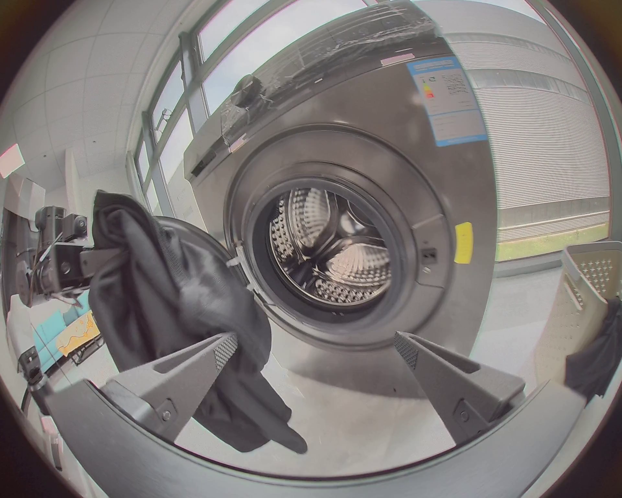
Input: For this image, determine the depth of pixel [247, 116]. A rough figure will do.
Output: Its depth is about 22 centimeters.
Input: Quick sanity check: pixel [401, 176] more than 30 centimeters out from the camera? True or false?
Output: false
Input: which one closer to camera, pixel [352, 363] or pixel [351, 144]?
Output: It's pixel [351, 144].
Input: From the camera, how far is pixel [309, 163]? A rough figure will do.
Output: It's roughly 23 centimeters from the lens.
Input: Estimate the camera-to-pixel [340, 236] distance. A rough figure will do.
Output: Around 57 centimeters.
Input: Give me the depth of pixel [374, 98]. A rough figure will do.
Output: Roughly 15 centimeters from the viewpoint.
